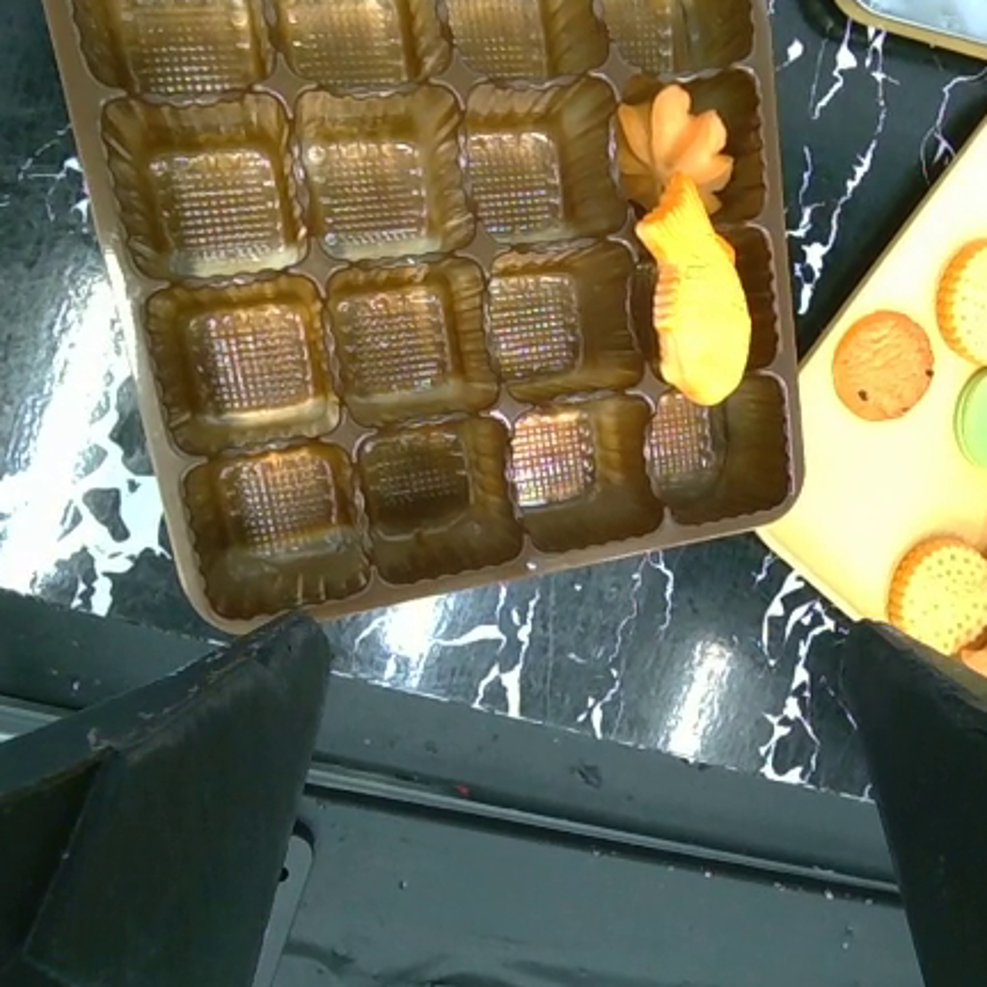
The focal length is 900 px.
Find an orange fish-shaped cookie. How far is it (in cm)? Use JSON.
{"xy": [704, 321], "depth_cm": 24.8}
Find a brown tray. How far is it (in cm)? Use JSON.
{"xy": [383, 275], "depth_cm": 26.7}
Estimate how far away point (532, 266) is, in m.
0.28
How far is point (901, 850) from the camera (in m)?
0.12
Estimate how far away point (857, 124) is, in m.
0.33
